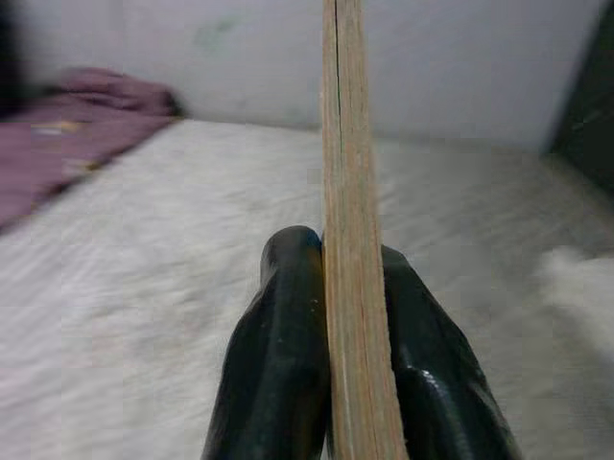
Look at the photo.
Of point (512, 300) and the thin book at (350, 192), nearest the camera position is the thin book at (350, 192).
Point (145, 173) lies at roughly 0.979 m from the camera.
Depth-wise, point (95, 216) exceeds point (23, 440) by 0.391 m.
